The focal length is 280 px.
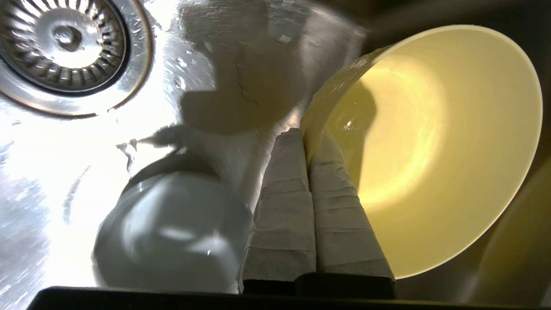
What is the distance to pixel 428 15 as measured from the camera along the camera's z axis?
0.207m

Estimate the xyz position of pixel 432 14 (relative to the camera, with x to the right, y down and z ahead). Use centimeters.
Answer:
(11.5, -10.4, 20.2)

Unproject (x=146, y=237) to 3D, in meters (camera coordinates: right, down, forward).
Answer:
(-0.116, 0.073, 0.246)

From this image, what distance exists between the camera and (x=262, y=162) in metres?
0.294

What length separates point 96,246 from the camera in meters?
0.232

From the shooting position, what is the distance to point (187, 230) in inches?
10.47

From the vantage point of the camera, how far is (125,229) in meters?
0.236

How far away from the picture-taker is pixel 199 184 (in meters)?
0.271

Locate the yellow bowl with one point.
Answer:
(430,142)

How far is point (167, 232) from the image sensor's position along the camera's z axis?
0.843 feet

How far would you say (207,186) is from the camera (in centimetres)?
27.3
